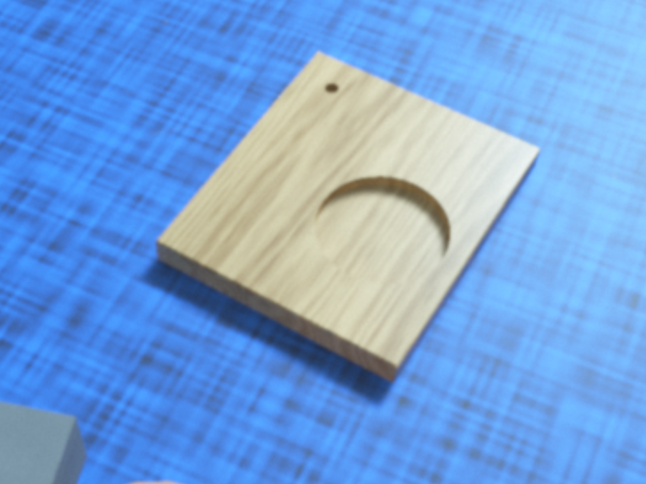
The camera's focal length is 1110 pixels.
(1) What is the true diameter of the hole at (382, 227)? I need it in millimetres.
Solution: 40 mm
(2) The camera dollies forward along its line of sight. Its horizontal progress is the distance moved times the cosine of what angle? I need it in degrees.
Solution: 53 degrees
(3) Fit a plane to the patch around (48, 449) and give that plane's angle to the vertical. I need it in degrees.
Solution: 90 degrees
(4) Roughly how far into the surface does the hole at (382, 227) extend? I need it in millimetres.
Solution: 4 mm
